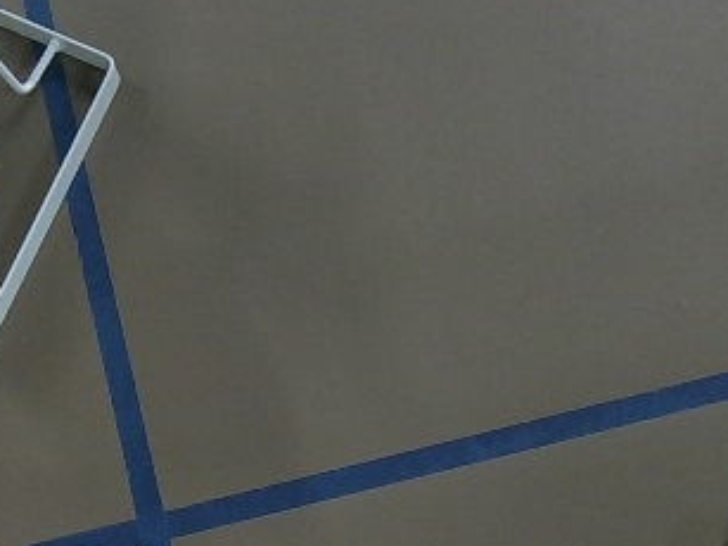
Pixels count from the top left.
Work out how far the spot at (340, 499) is from the camera's viewpoint.
Answer:
Its depth is about 38.9 centimetres.
What distance separates the spot at (278, 32) from the camera?
Answer:
About 43.4 centimetres.
Please give distance of the spot at (219, 523) from the spot at (397, 136).
Answer:
Just about 15.9 centimetres.
Checking: how far is the spot at (53, 312) from my camera right now?
Answer:
It's roughly 40.1 centimetres from the lens.
Let me check the distance from the spot at (340, 499) to the spot at (105, 376).
Answer:
Roughly 9.6 centimetres.
Distance of the spot at (397, 136) from the lens?
Answer:
Close to 42.5 centimetres.
If I'm looking through this camera, how far away is the spot at (219, 523)?
Answer:
It's 38.4 centimetres away.
